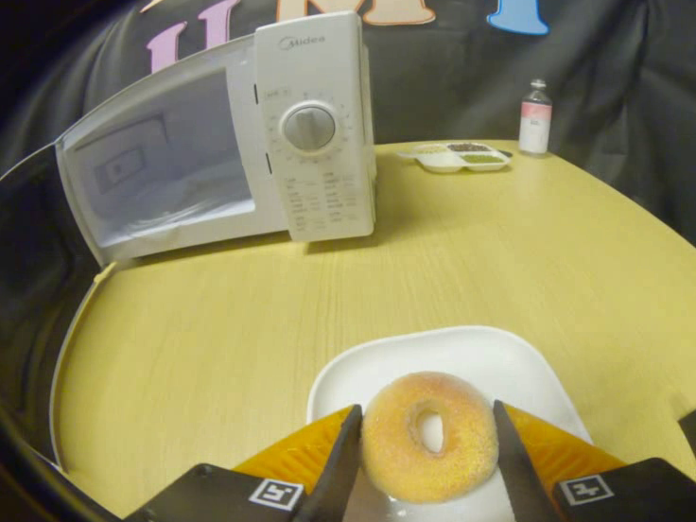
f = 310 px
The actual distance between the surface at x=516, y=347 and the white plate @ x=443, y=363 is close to 4.8 centimetres.
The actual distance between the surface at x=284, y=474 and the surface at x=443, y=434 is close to 6.9 centimetres.
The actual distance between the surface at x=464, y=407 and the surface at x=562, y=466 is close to 5.5 centimetres.
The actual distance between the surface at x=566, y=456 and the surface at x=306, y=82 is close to 29.3 centimetres.
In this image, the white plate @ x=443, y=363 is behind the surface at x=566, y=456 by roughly 10.2 centimetres.
